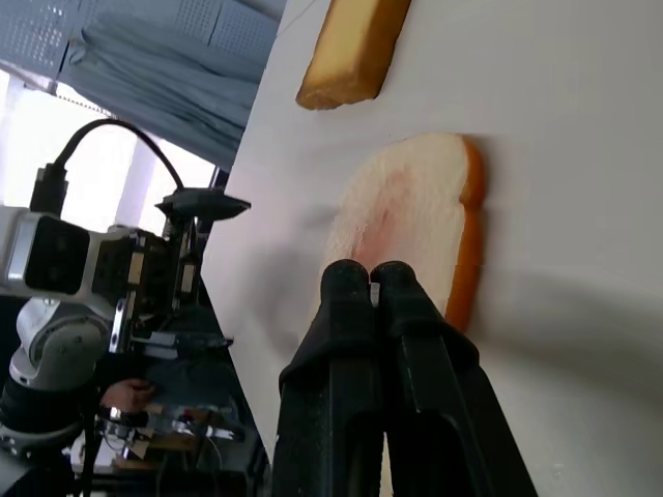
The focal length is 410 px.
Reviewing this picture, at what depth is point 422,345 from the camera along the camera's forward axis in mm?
66

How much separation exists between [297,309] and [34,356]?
208 millimetres

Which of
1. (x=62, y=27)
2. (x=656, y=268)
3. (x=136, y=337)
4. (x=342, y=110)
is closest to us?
(x=656, y=268)

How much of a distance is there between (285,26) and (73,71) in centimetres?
99.1

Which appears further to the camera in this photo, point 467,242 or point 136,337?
point 136,337

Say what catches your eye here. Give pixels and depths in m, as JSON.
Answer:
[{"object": "smeared bread slice", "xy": [414, 222], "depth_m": 0.174}, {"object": "thicker golden slice", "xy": [352, 47], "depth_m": 0.272}]

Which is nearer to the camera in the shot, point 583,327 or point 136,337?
point 583,327

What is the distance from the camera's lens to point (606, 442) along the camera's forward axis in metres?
0.098

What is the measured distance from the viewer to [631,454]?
0.304 ft

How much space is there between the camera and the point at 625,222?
10.8cm

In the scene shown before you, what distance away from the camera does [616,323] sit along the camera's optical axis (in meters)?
0.103

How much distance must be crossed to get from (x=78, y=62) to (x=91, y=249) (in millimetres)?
1314

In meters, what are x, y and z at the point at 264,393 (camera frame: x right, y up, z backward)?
(-0.044, -0.103, -0.287)

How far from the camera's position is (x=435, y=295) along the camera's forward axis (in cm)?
14.7

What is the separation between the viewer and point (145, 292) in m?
0.272

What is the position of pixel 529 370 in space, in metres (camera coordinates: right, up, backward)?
(0.060, -0.036, -0.119)

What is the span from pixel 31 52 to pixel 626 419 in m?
1.631

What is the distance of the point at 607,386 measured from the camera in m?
0.101
